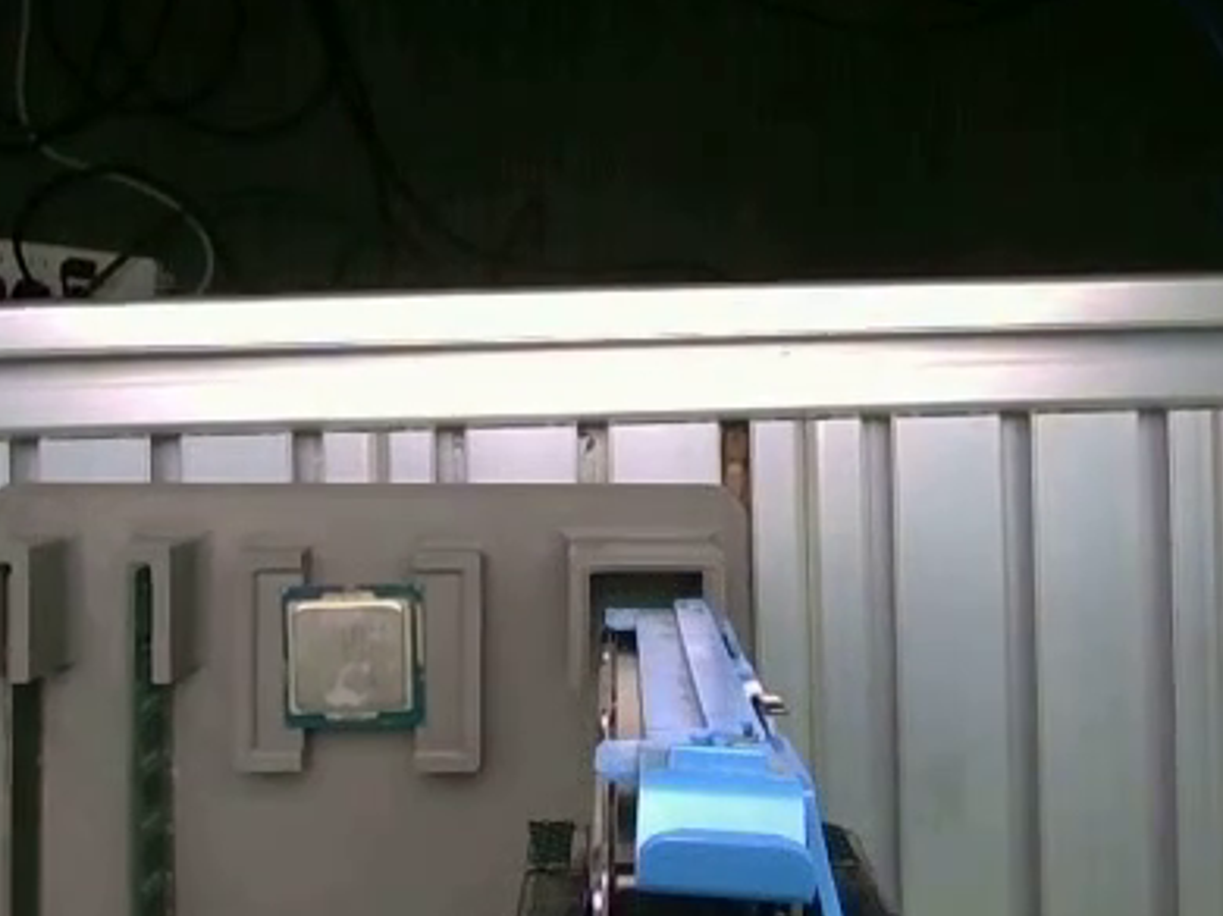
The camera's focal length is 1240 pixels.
**If an object at the centre and the square processor chip at pixel (349, 657) were listed from left to right, would the square processor chip at pixel (349, 657) be listed before or after the centre object?**
before

**To stop the square processor chip at pixel (349, 657) from being pushed sideways into the disk, which side of the square processor chip at pixel (349, 657) should a stopper go on, left or right, as the camera sees it?**
right

**With two side-by-side cameras at this spot, which would have the bigger pixel offset between views: the square processor chip at pixel (349, 657) or the disk?**
the disk

